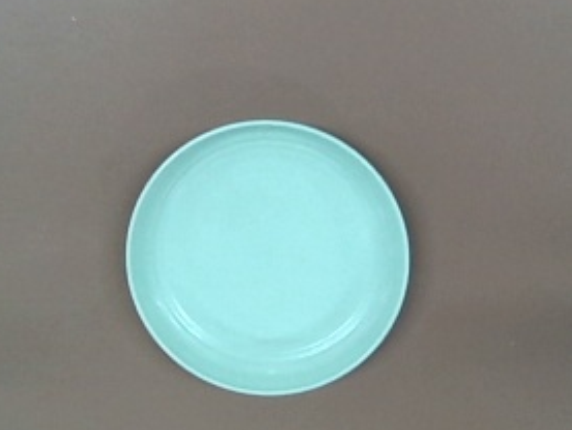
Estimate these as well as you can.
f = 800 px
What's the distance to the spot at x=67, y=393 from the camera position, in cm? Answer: 62.1 cm
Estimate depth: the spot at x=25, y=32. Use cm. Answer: 56.2 cm
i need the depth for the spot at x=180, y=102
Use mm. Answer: 567 mm
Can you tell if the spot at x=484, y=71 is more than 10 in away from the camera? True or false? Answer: true
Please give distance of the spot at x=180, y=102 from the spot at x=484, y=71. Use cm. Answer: 21.5 cm
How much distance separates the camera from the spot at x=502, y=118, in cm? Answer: 55.6 cm
